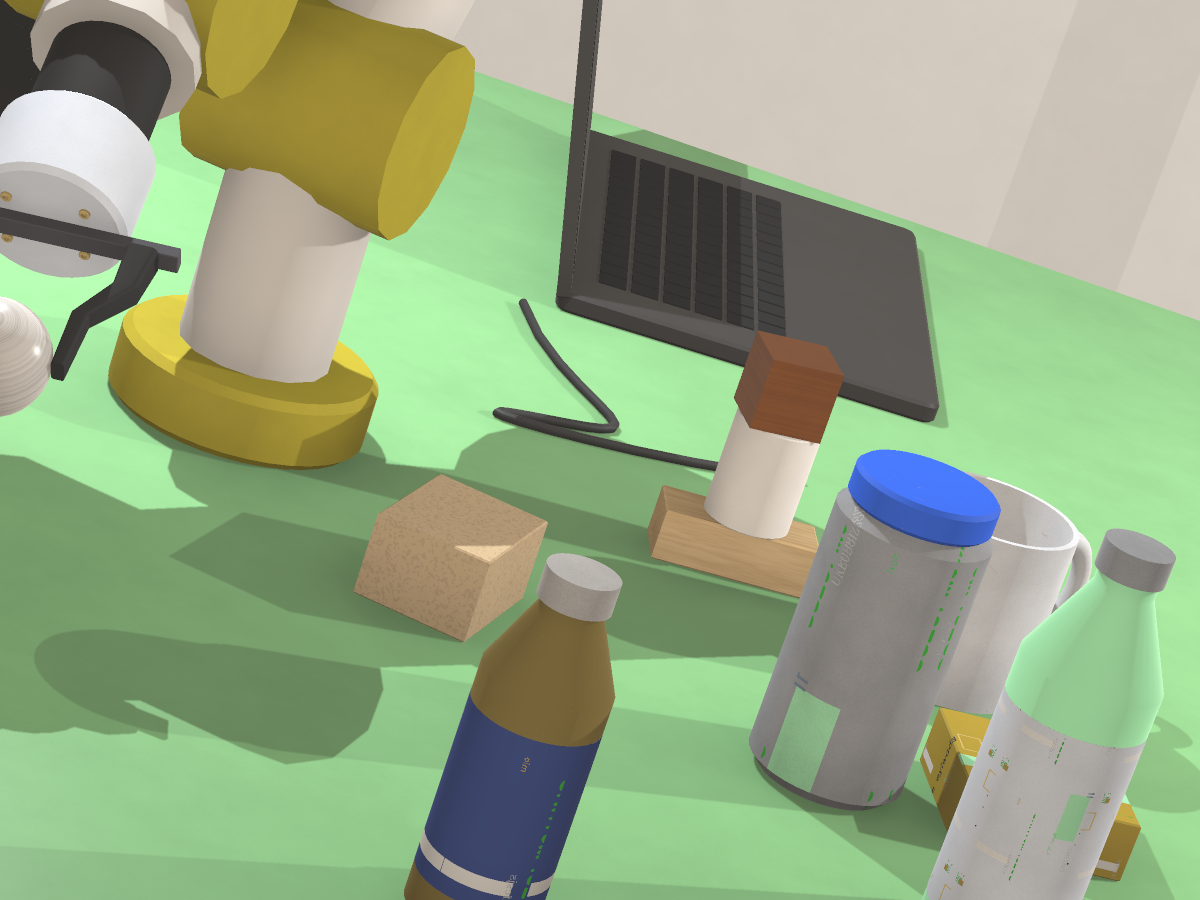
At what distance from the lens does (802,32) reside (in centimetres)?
534.9

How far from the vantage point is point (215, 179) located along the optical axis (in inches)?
90.25

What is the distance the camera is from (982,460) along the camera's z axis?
88.94 inches

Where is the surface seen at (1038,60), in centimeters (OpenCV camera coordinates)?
(56.5, -50.2, 523.8)

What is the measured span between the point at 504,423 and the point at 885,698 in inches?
15.43

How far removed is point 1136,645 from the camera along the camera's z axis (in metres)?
1.629

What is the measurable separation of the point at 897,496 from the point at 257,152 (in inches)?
14.47

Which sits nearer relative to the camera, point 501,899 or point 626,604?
point 501,899

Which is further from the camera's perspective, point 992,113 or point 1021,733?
point 992,113

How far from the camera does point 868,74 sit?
5.328m

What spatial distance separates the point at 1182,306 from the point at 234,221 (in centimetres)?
345.2

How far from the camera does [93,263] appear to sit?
5.666 feet

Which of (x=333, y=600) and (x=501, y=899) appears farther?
(x=333, y=600)

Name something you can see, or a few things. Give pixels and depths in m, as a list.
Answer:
- jar [875,630]: 1.738 m

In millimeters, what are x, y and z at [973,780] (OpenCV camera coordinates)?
(153, 135, 1666)

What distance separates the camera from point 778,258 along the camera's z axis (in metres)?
2.441

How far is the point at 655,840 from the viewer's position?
1.690 metres

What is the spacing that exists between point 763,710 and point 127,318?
389 millimetres
